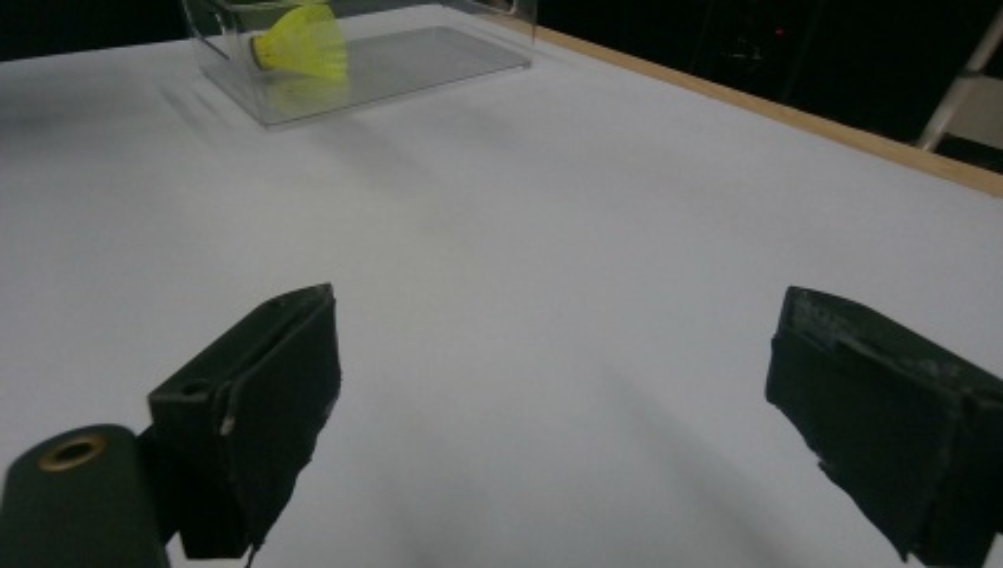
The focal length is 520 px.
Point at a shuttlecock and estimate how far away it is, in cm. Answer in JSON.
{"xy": [301, 46], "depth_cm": 33.9}
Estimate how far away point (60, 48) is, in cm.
48.8
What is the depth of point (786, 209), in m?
0.297
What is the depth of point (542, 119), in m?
0.383
